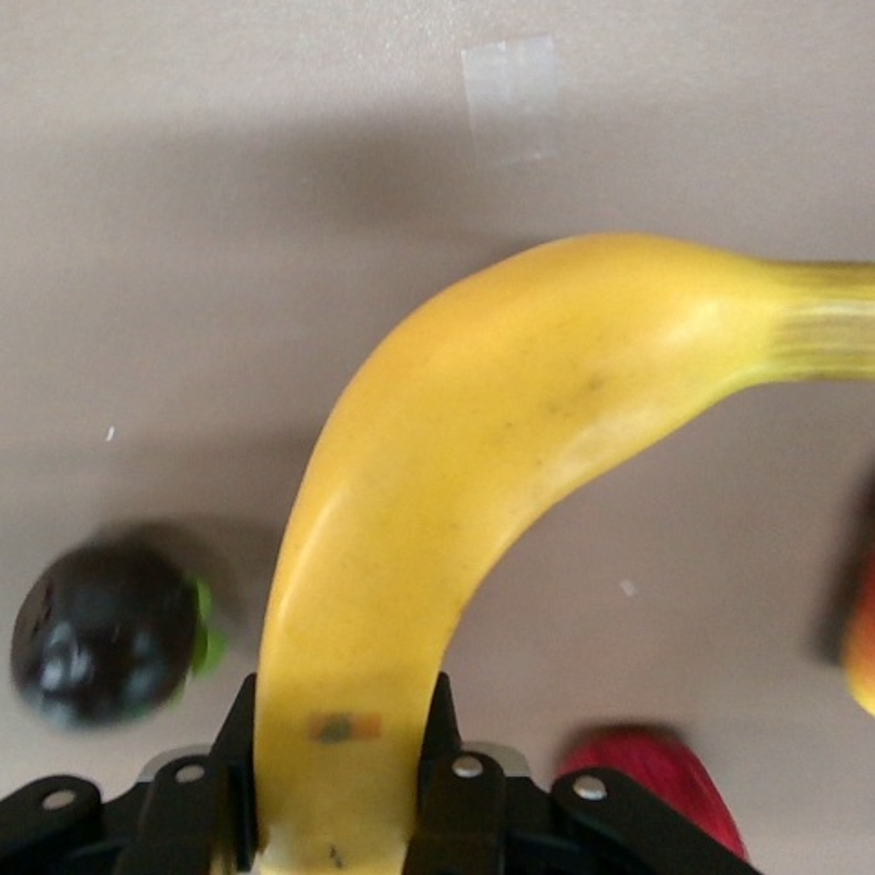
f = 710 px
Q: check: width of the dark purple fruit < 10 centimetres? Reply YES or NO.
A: YES.
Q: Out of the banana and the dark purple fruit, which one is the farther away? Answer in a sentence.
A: The dark purple fruit is deeper.
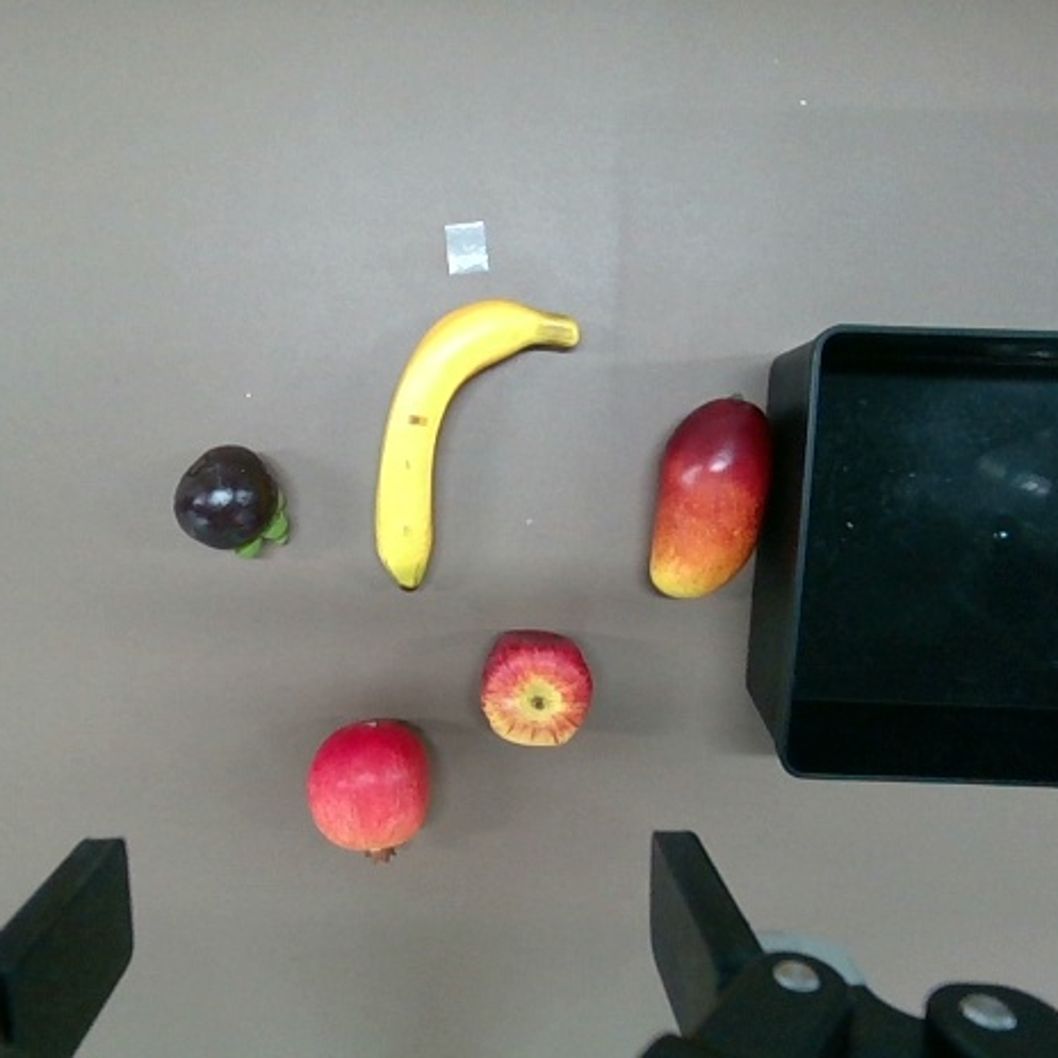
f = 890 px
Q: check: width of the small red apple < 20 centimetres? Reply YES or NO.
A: YES.
